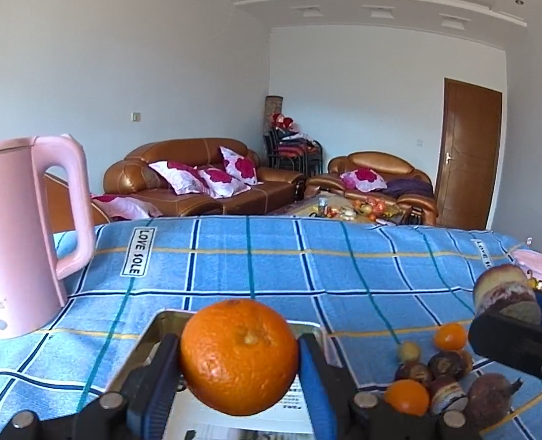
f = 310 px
Guess how far the spot at pixel <343, 270> is from the lens.
=> 42.3 cm
Guess how far the spot at pixel <1, 383> is from the lens.
=> 16.4 cm
Guess how far the spot at pixel <227, 323> is from the lens.
=> 10.2 cm
Guess how far the spot at pixel <446, 162> is from the lens.
=> 375.7 cm
Guess how far the spot at pixel <325, 234> is from the lens.
=> 48.2 cm
Guess how far the spot at pixel <159, 15> is from the lens.
=> 244.8 cm
Tell me how far into the scene the spot at pixel <373, 227> sits, measured from the camera.
=> 52.4 cm
Now find how far the spot at pixel <325, 234> is from the spot at pixel <446, 162>.
=> 413.2 cm
